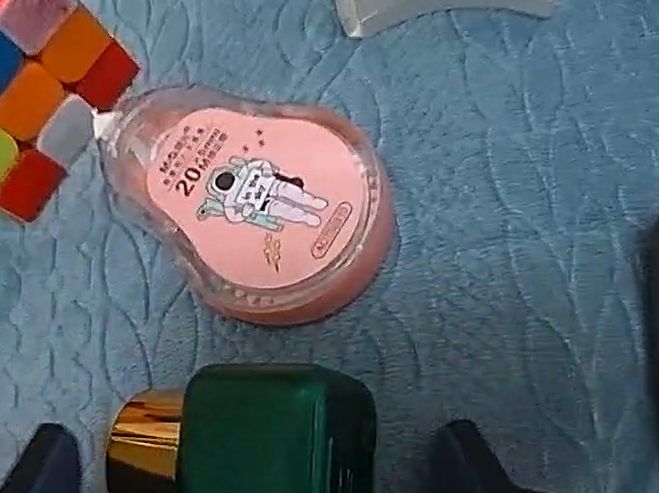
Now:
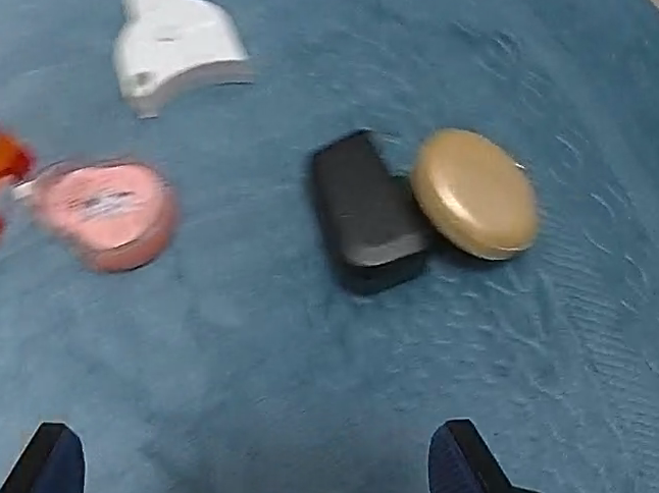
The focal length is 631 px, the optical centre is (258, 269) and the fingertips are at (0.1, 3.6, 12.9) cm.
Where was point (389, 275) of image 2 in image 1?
out of view
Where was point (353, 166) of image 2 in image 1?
out of view
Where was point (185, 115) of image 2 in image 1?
[426, 48]
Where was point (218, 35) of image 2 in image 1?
out of view
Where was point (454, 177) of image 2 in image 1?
out of view
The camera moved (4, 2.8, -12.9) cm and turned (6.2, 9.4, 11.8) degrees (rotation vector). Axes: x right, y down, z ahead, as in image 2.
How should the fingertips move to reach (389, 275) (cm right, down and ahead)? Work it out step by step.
Same point in image 1: out of view, so can't triangulate
Depth by eye ≈ 22.4 cm
Right of the camera = (x - centre x) · depth / focal length = (389 - 258) · 22.4 / 631 = 4.7 cm
Down from the camera = (y - centre y) · depth / focal length = (275 - 269) · 22.4 / 631 = 0.2 cm
From the fingertips = (right, down, depth) - fingertips = (4.7, 0.2, 22.4) - (0.1, 3.6, 12.9) = (4.6, -3.4, 9.5) cm
Between the fingers? no
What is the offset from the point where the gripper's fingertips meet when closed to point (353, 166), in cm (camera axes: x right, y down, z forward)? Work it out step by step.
Same point in image 1: out of view, so can't triangulate
Depth by eye ≈ 23.4 cm
Right of the camera = (x - centre x) · depth / focal length = (353 - 258) · 23.4 / 631 = 3.5 cm
Down from the camera = (y - centre y) · depth / focal length = (166 - 269) · 23.4 / 631 = -3.8 cm
From the fingertips = (right, down, depth) - fingertips = (3.5, -3.8, 23.4) - (0.1, 3.6, 12.9) = (3.4, -7.4, 10.5) cm
Between the fingers? no
